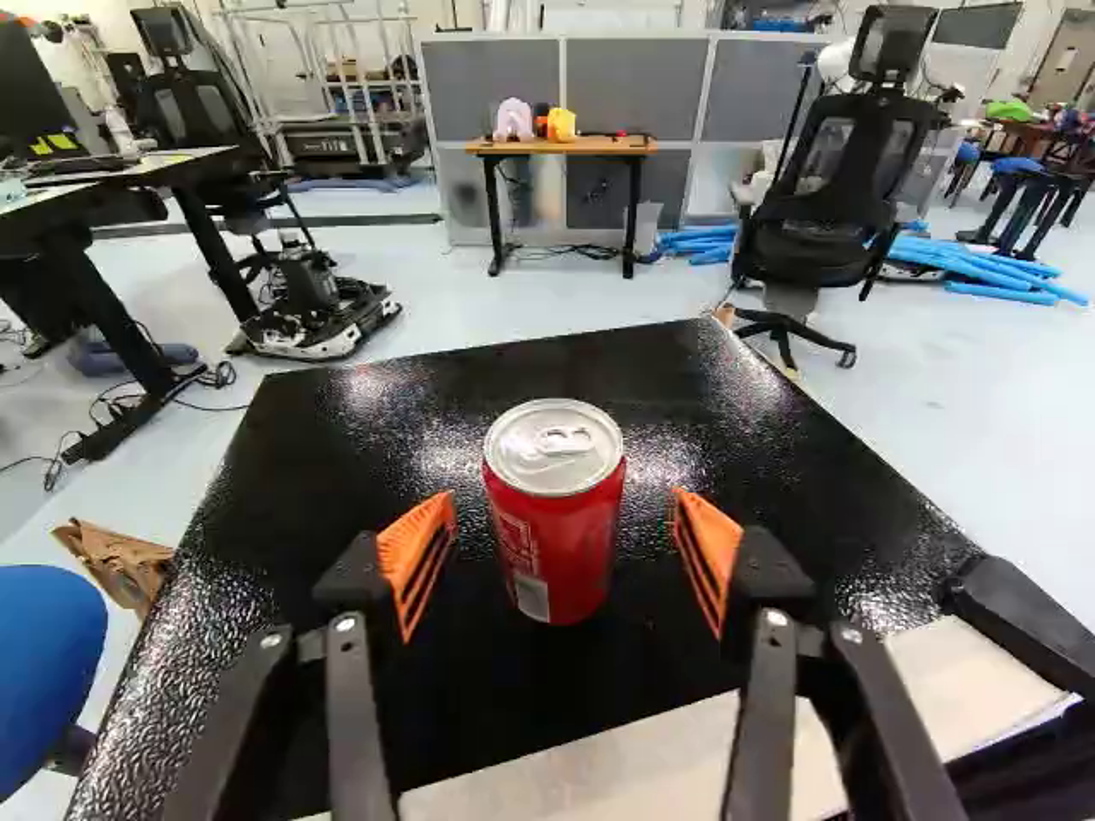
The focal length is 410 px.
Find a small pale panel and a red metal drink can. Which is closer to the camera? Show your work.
Small pale panel: pixel (532, 596), depth ≈ 18.6 cm
Red metal drink can: pixel (580, 532), depth ≈ 15.7 cm
Compare the depths: 15.7 < 18.6
Closer to the camera: red metal drink can
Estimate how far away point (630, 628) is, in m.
0.20
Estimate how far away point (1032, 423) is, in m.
1.57
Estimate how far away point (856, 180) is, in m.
1.35
